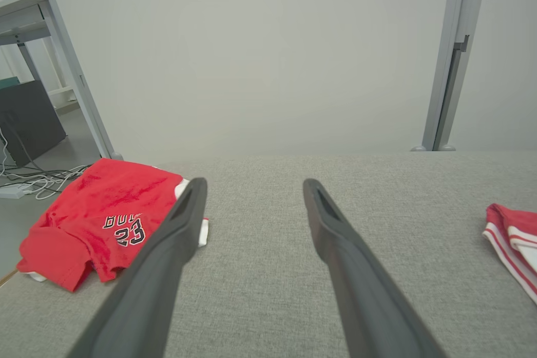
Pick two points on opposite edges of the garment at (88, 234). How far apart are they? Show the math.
True size ≈ 18.6 cm
Opposite edges: (53, 281), (142, 165)
Size in pixels = √((142 − 53)² + (281 − 165)²) = 146 px
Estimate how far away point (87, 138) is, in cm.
179.7
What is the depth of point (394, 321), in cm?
5.5
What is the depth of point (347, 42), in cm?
57.8
